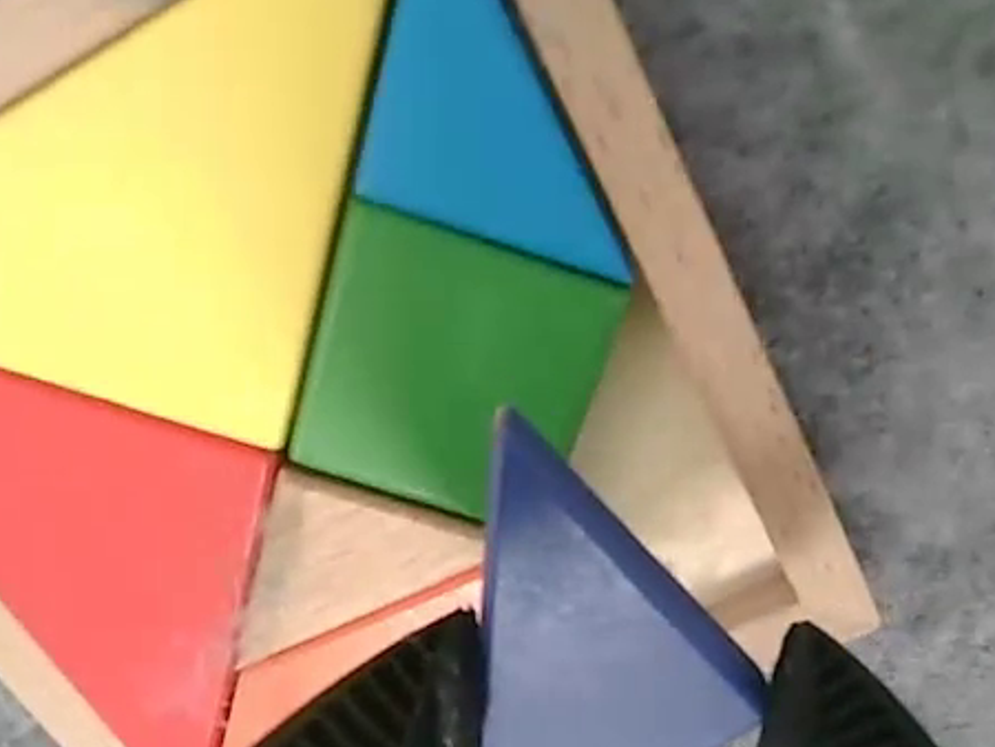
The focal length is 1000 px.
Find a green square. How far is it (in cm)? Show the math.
Pixel: (445, 325)
Opposite edges: (317, 328), (583, 416)
Size in pixels = √((583 − 317)² + (416 − 328)²) = 280 px
Actual size ≈ 3.9 cm
Depth = focal length × actual size ÷ size in pixels = 1000 × 3.9 ÷ 280 = 13.9 cm
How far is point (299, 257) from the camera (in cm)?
13.4
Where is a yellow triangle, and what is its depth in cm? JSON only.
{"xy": [120, 242], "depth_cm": 13.5}
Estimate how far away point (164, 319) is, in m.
0.14
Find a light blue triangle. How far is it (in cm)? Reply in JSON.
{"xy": [469, 149], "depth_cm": 12.6}
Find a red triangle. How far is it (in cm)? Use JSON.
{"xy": [105, 520], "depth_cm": 15.4}
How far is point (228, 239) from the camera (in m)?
0.13
